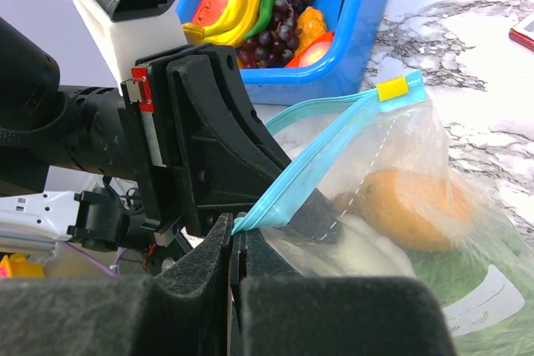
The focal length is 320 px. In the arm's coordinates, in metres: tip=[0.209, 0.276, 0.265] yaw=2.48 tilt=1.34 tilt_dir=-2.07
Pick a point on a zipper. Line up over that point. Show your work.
Zipper: pixel (273, 204)
Going straight down, the gripper lands at: (378, 274)
Error right in the image ≈ 0.027 m, after correcting for the viewing angle (in raw pixels, the point is left of the landing spot)
Error up in the image ≈ -0.002 m
Image right, in the arm's axes = (cos(yaw), sin(yaw)) = (cos(2.48), sin(2.48)) = (-0.789, 0.614)
Image up, in the arm's axes = (-sin(yaw), cos(yaw)) = (-0.614, -0.789)
Move = error right × image right + error up × image up = 0.027 × (-0.789, 0.614) + (-0.002) × (-0.614, -0.789) = (-0.020, 0.018) m
Target = tip + move = (0.209, 0.276) + (-0.020, 0.018) = (0.189, 0.294) m
Length of the move = √((-0.020)² + 0.018²) = 0.027 m
Lined up before the move (within 0.02 m)? 0.027 ≥ 0.02, so no
